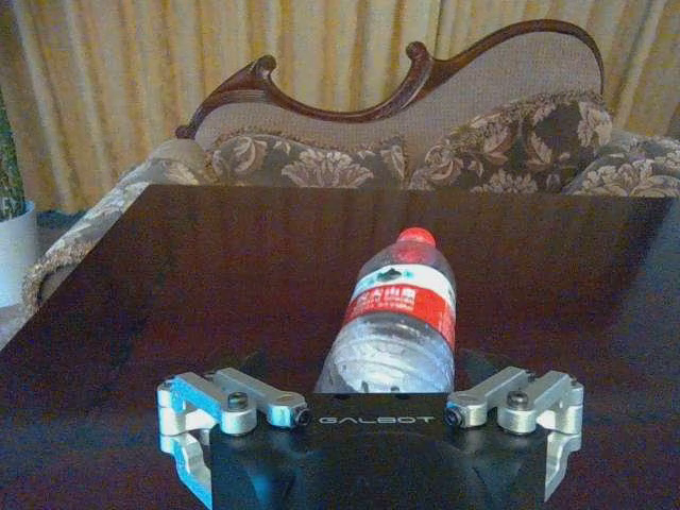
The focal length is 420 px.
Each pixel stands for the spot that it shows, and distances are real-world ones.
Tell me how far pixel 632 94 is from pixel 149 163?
7.954 feet

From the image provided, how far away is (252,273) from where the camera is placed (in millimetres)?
359

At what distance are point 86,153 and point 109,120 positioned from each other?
21.5 centimetres

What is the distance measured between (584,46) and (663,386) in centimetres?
178.2

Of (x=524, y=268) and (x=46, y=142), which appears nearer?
(x=524, y=268)

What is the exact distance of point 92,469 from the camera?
197 mm

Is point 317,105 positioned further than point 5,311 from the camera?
Yes

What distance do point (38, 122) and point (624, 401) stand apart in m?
2.46

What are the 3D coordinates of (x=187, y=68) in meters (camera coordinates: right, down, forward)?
(-0.732, -0.907, 1.972)

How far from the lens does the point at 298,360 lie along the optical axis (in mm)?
268

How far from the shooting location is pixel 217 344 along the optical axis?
0.28 metres

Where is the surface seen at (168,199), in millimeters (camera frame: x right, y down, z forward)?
(-203, -71, 488)

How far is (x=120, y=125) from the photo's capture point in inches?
80.69

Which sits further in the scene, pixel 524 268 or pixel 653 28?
pixel 653 28

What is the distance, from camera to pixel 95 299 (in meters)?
0.31

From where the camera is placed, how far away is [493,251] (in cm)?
41.2

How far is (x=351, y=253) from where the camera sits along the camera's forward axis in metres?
0.40

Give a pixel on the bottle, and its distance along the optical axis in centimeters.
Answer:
(398, 313), 21.3 centimeters
